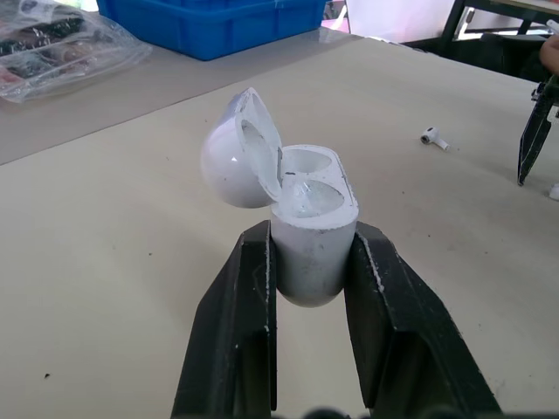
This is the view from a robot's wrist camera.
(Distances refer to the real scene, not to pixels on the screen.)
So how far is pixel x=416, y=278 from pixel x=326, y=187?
3.0 cm.

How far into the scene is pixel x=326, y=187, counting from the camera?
8.5 cm.

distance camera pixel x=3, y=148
24.2 cm.

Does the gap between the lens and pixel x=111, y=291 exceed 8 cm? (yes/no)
Yes.

